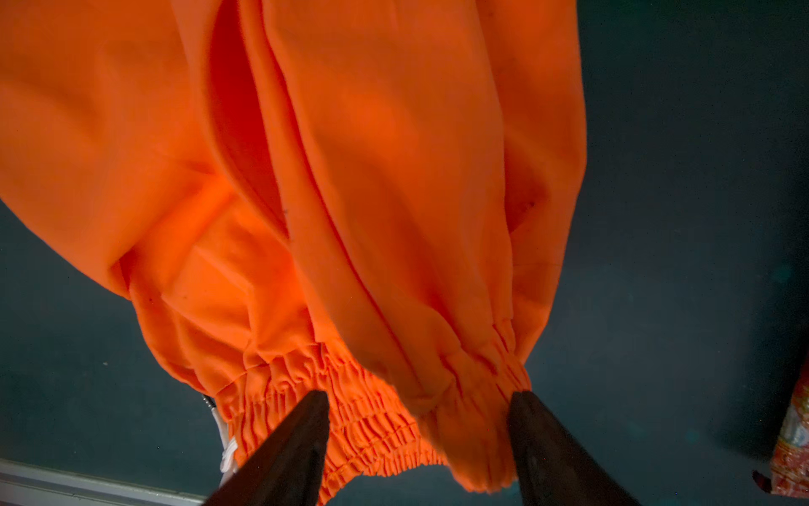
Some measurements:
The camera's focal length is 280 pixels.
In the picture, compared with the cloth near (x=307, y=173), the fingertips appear lower.
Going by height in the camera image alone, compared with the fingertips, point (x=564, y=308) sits higher.
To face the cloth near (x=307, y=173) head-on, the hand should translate 3 centimeters to the left and 7 centimeters up.
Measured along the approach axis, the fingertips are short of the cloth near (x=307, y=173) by 4 centimeters.
